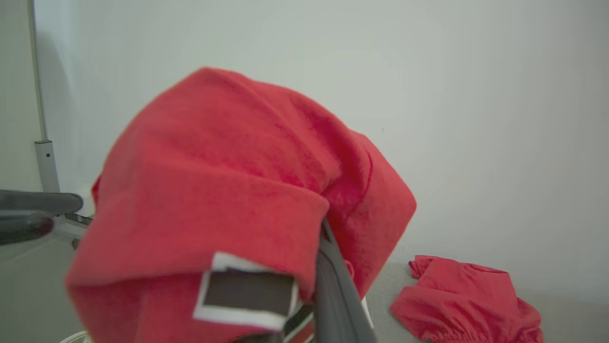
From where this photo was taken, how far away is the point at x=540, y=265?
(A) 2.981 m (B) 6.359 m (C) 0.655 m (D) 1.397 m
C

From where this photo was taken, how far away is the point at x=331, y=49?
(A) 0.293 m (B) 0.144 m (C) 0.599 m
C

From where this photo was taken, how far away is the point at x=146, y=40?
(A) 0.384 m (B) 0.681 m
B

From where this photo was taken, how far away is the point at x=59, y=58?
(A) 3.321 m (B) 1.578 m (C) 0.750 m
C

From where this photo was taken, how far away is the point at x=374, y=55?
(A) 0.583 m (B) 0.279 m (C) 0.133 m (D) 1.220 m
A

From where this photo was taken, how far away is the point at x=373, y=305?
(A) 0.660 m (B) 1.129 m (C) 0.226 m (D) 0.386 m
D

